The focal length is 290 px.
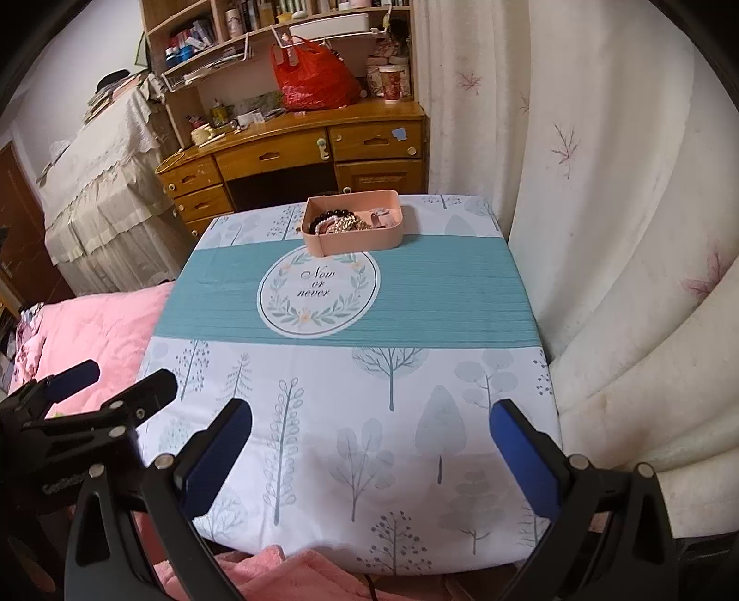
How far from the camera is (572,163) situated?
0.690ft

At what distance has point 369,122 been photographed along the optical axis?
0.81m

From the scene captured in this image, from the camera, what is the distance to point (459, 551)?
0.21 meters

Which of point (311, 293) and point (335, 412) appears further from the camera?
point (311, 293)

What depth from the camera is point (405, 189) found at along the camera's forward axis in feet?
3.40

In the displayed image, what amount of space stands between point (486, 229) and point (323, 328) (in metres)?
0.35

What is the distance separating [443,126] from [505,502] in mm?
753

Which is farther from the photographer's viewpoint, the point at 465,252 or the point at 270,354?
the point at 465,252

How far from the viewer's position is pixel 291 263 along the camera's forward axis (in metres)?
0.48

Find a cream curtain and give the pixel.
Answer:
[623,231]

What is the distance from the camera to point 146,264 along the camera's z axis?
1.22 meters

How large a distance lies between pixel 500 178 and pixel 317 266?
387mm

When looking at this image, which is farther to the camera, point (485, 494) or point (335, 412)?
point (335, 412)

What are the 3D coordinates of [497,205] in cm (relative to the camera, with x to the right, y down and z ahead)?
(25.9, -23.1, 50.5)

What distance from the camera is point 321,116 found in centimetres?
86.3

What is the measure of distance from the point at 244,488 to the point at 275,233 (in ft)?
1.53

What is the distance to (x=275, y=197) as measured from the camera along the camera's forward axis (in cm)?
137.8

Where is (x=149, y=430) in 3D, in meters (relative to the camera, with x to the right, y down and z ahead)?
(-0.348, 0.176, 0.316)
